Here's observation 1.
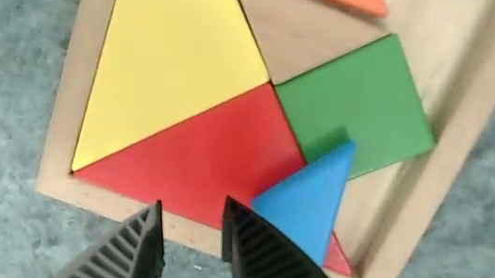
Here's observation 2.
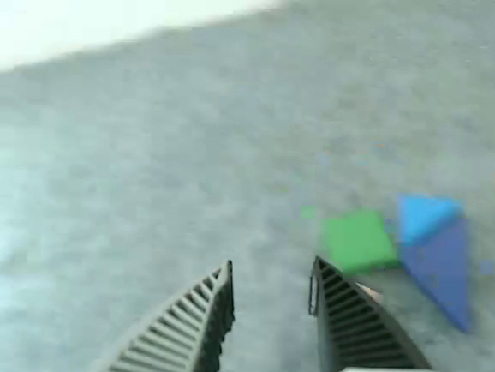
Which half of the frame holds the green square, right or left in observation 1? right
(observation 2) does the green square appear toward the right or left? right
